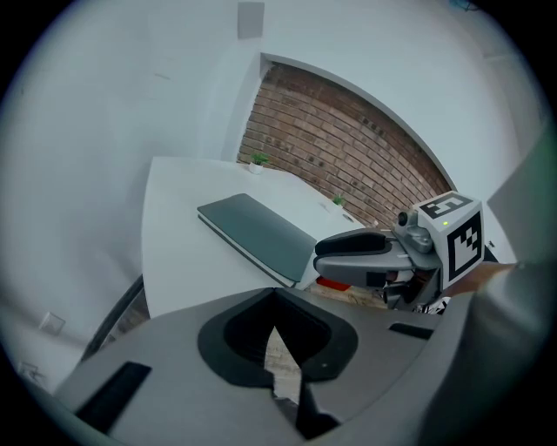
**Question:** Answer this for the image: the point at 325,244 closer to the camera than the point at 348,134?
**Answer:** yes

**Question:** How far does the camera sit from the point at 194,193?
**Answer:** 0.278 metres

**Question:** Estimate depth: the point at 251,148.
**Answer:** 0.867 metres

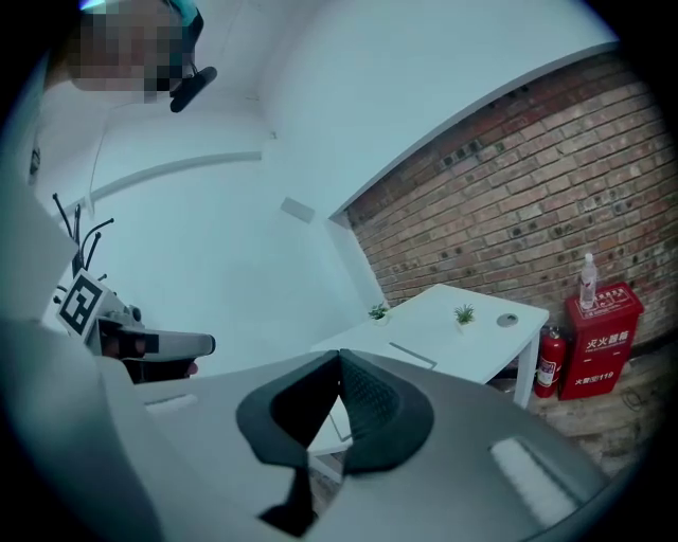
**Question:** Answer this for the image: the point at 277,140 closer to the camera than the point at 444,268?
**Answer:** no

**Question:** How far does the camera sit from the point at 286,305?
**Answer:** 0.917 metres

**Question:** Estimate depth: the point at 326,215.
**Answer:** 1.055 metres

